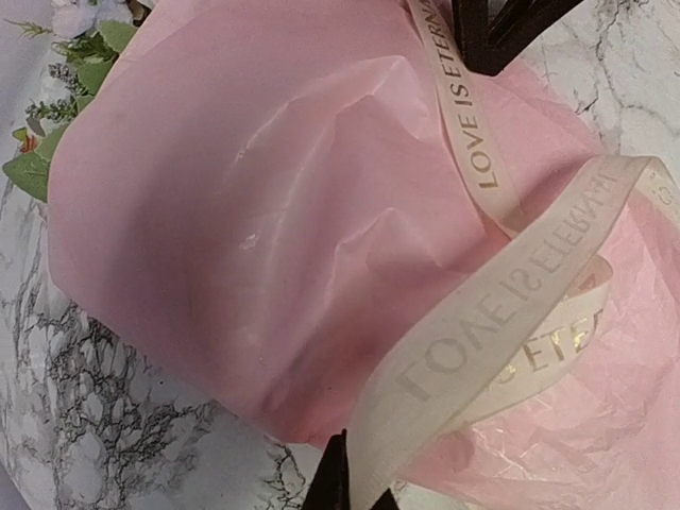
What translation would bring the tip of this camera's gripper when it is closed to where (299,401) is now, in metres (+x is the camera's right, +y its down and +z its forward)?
(-0.020, 0.001, 0.040)

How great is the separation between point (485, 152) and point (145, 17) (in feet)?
0.532

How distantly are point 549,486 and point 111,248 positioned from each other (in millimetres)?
196

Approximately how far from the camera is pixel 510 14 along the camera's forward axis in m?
0.129

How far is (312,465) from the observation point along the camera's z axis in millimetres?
172

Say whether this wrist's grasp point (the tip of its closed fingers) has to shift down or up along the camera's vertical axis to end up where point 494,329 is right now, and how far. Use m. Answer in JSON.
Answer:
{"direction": "up", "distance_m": 0.035}

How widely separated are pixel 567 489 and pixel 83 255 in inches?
8.80

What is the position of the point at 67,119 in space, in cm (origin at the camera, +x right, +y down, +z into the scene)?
(-12.1, -6.2, 11.4)

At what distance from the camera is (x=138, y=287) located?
0.132 m

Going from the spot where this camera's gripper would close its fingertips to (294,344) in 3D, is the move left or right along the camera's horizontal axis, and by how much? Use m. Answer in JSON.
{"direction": "left", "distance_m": 0.020}

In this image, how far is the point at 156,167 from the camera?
0.393 feet

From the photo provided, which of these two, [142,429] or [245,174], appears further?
[142,429]

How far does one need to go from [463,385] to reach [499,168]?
95mm

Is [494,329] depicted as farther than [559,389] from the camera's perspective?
No

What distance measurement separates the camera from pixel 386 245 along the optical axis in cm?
13.2

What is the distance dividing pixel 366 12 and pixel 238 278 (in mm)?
131

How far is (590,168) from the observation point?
127mm

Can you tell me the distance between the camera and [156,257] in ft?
0.416

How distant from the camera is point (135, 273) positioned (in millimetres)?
130

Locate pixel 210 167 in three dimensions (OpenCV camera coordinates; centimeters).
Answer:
(-5.0, -3.5, 12.2)

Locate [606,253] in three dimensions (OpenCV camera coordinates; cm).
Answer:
(10.8, -0.4, 12.3)

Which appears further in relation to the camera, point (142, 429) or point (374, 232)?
point (142, 429)

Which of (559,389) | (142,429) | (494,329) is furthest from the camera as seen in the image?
(142,429)

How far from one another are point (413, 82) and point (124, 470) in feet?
1.039

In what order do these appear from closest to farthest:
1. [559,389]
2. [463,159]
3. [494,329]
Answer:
[494,329]
[559,389]
[463,159]

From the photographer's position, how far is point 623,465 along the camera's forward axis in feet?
0.316

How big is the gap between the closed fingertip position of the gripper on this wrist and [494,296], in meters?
0.059
